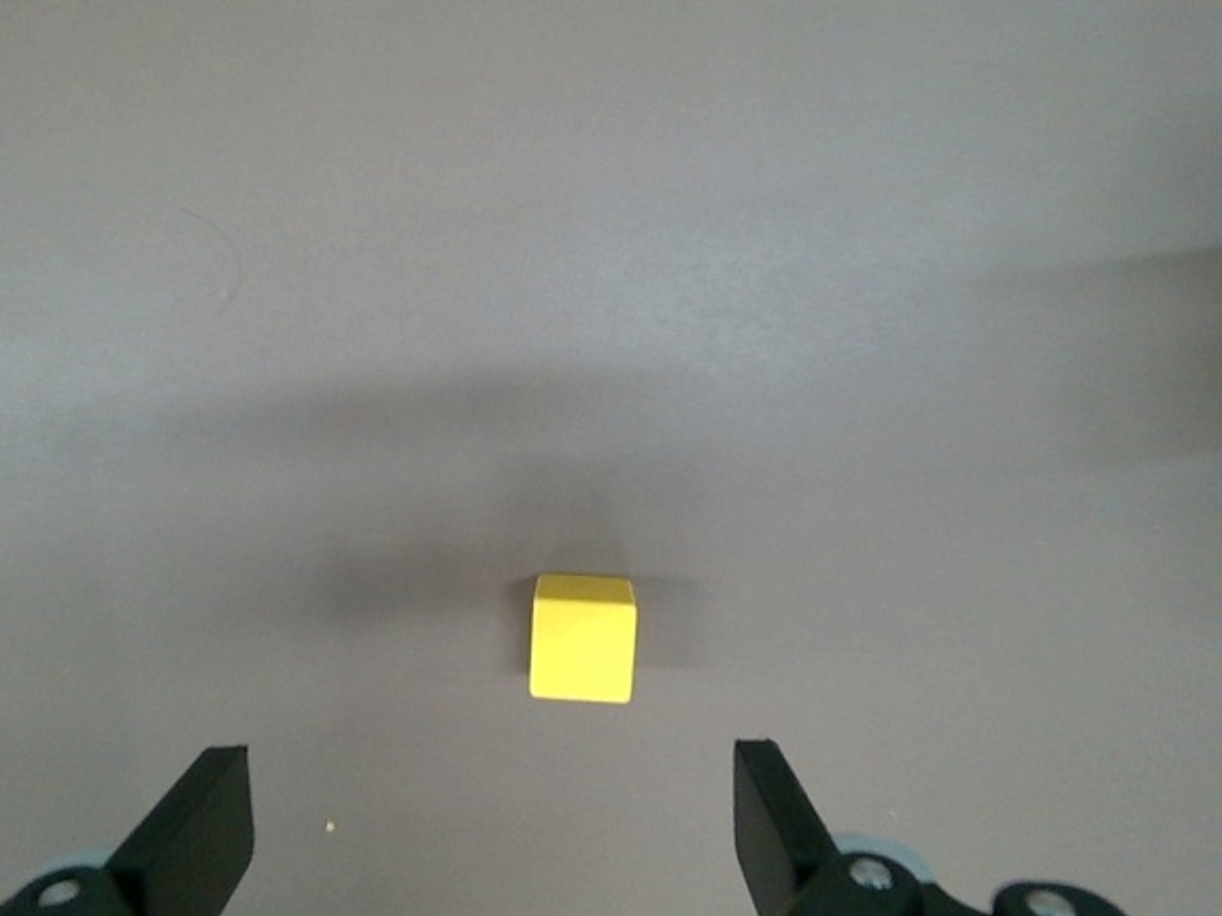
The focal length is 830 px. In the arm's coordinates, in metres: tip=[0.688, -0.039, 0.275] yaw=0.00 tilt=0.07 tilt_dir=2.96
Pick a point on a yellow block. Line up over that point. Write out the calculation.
Yellow block: pixel (581, 613)
Going straight down, the gripper lands at: (558, 517)
Gap right in the image ≈ 0.013 m
Gap up in the image ≈ -0.038 m
Image right, in the arm's axes = (cos(yaw), sin(yaw)) = (cos(0.00), sin(0.00)) = (1.000, 0.000)
Image up, in the arm's axes = (-sin(yaw), cos(yaw)) = (0.000, 1.000)
Move = gap right × image right + gap up × image up = 0.013 × (1.000, 0.000) + (-0.038) × (0.000, 1.000) = (0.013, -0.038) m
New position = tip + move = (0.688, -0.039) + (0.013, -0.038) = (0.701, -0.077) m
Distance to move = √(0.013² + (-0.038)²) = 0.040 m
Lined up already (within 0.02 m)? 0.040 ≥ 0.02, so no
